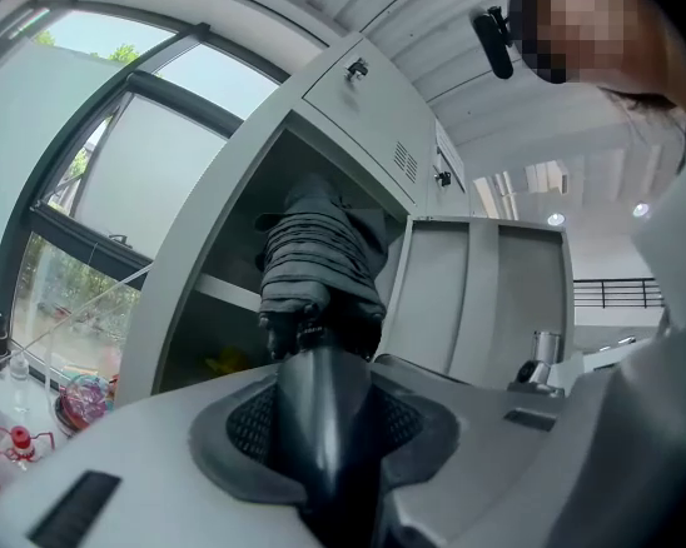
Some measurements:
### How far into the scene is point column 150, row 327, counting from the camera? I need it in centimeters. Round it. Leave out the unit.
10

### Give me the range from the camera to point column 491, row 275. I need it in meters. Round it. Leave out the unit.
0.22

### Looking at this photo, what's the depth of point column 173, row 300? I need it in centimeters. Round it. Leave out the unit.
11

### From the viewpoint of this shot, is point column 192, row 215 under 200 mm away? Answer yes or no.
Yes.

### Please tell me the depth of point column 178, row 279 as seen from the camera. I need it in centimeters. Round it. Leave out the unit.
11

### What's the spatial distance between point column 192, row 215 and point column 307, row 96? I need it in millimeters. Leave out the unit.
212

